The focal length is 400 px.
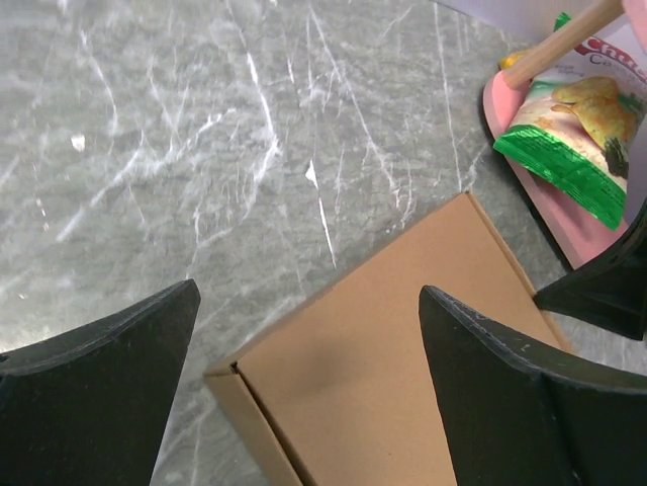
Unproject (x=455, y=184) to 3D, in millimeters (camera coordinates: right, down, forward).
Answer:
(152, -69, 452)

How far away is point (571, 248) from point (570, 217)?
4.3 cm

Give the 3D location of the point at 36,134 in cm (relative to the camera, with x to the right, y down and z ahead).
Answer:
(-18.0, -7.0, 24.7)

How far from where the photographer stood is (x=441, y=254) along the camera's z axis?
0.300 meters

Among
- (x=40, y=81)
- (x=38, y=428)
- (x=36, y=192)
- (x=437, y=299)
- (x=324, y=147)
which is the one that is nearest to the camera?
(x=38, y=428)

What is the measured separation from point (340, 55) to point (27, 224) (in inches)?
12.99

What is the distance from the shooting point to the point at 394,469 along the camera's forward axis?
0.227 meters

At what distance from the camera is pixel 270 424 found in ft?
0.652

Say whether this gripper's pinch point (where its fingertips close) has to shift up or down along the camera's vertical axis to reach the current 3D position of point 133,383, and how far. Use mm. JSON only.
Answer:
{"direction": "down", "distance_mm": 18}

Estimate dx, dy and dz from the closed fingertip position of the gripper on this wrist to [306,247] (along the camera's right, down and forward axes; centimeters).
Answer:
(-0.7, -1.6, 17.5)

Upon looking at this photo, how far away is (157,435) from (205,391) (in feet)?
0.465

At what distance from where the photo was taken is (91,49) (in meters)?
0.283

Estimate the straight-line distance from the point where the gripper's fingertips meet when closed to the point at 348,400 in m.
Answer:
0.104

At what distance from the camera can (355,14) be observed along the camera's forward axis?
456 mm

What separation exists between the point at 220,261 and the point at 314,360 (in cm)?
10.7

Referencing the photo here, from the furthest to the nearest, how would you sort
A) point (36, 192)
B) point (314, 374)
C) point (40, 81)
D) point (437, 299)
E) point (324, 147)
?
point (324, 147) > point (40, 81) > point (36, 192) > point (314, 374) > point (437, 299)

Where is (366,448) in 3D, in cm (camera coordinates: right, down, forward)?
(2.5, 11.3, 22.1)

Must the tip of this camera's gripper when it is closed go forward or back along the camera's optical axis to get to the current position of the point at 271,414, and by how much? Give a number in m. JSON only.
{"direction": "forward", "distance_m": 0.047}

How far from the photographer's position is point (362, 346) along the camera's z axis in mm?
240

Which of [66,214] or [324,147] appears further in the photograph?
[324,147]

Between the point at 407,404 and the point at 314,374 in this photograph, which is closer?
the point at 314,374

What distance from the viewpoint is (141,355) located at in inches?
4.13

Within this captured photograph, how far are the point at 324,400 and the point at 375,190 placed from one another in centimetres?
22.3

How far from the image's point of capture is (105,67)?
28.4 centimetres

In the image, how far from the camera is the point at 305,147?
35.6cm

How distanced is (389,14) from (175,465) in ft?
1.716

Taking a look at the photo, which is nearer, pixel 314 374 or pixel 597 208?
pixel 314 374
